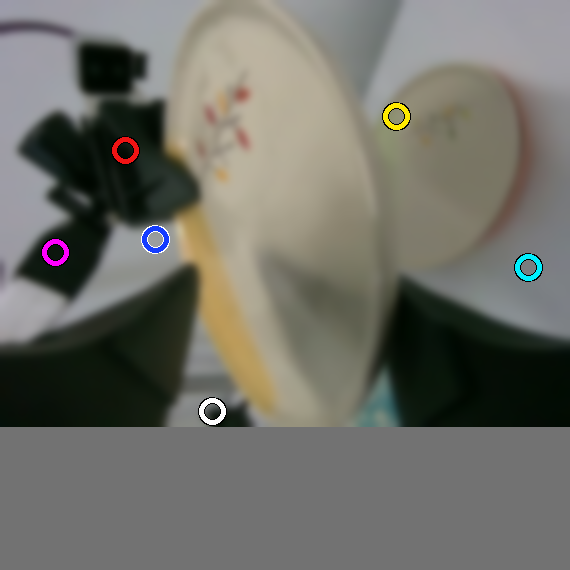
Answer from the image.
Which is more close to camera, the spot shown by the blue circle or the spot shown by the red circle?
the spot shown by the red circle
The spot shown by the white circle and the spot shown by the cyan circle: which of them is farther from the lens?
the spot shown by the white circle
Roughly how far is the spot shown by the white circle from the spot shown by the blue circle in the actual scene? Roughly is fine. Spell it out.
thirteen inches
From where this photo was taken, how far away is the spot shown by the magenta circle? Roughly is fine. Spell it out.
thirteen inches
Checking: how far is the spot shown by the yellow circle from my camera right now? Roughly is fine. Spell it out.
sixteen inches
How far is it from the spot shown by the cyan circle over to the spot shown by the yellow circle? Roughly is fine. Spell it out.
nine inches
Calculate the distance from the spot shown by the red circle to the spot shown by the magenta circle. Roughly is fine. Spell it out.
five inches
